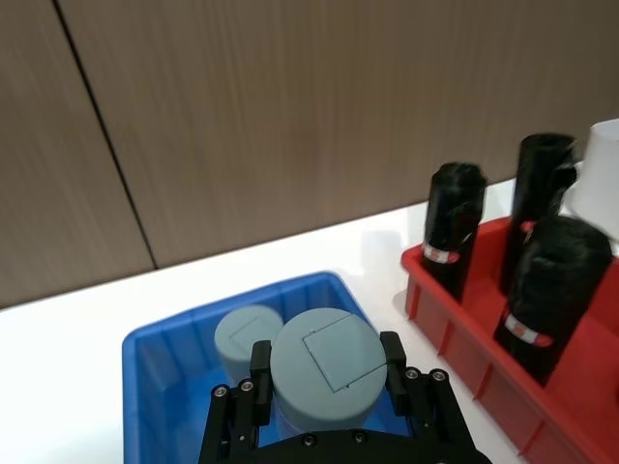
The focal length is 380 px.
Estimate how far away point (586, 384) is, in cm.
31.1
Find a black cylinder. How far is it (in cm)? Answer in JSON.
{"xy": [458, 184], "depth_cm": 27.6}
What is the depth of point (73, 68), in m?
0.315
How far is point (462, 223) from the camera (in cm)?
28.1
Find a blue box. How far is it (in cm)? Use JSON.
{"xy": [172, 369], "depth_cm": 30.1}
